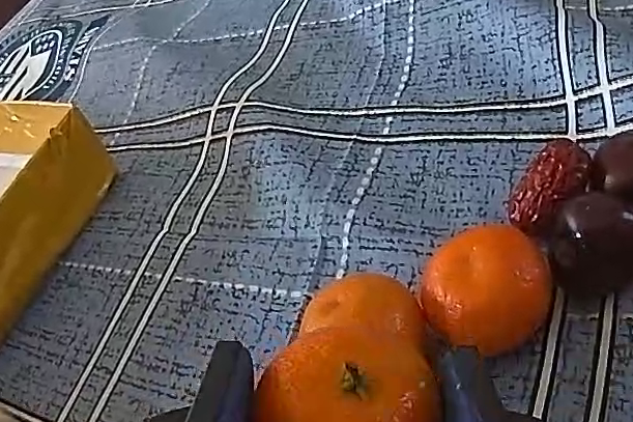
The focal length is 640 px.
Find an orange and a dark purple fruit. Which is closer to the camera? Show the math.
Orange: at (347, 409), depth ≈ 10.3 cm
Dark purple fruit: at (595, 245), depth ≈ 15.6 cm
Comparison: 10.3 < 15.6
Closer to the camera: orange
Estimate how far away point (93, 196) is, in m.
0.275
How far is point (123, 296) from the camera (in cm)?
23.3
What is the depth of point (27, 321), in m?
0.243
